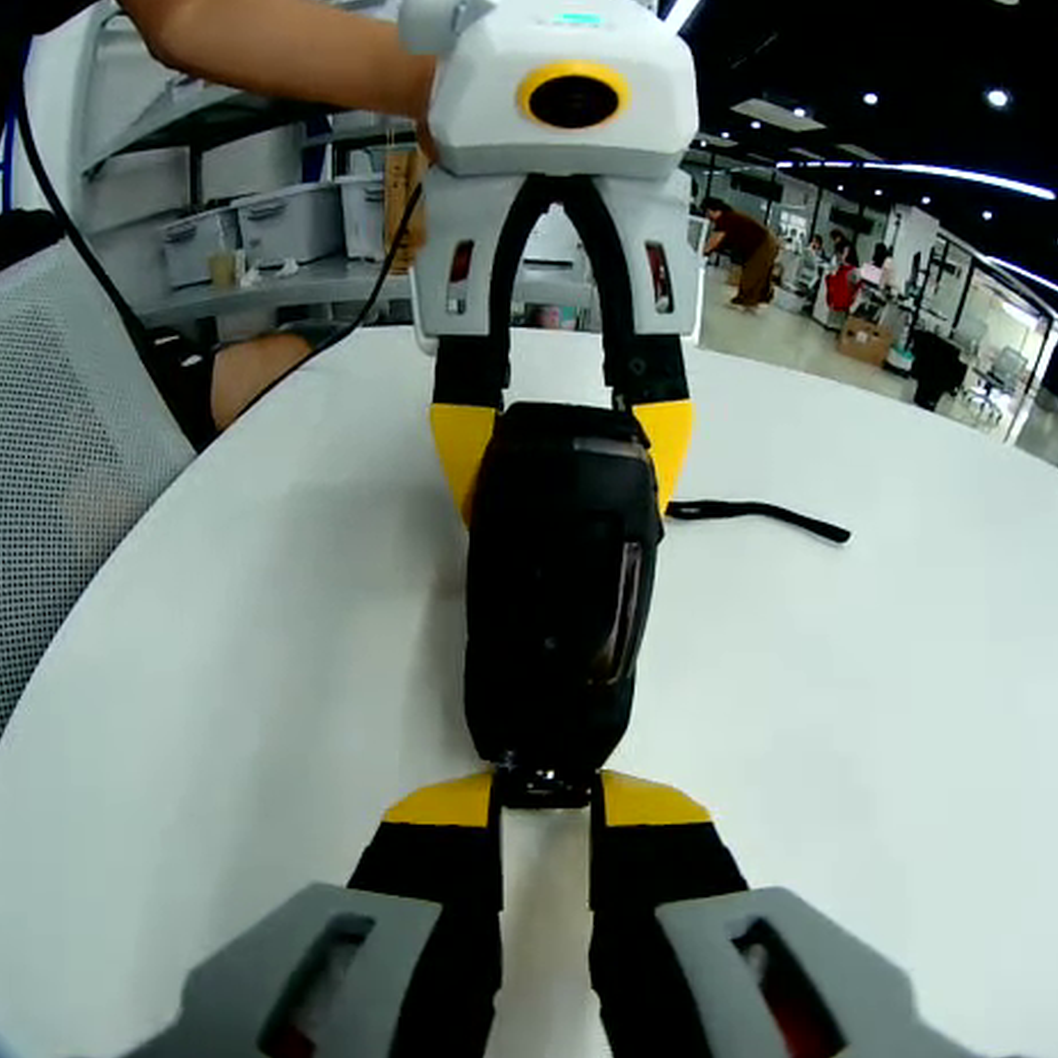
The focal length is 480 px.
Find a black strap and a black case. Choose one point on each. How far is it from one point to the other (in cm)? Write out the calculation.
Black strap: at (768, 509), depth ≈ 23.6 cm
Black case: at (553, 578), depth ≈ 9.9 cm
Offset in the image plane ≈ 11.6 cm
Depth offset = 23.6 − 9.9 = 13.7 cm
Total distance = √(offset in the image plane² + depth offset²) = √(11.6² + 13.7²) = 18.0 cm
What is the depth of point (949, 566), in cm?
22.5
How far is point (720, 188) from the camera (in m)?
4.26
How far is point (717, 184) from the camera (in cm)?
423.1
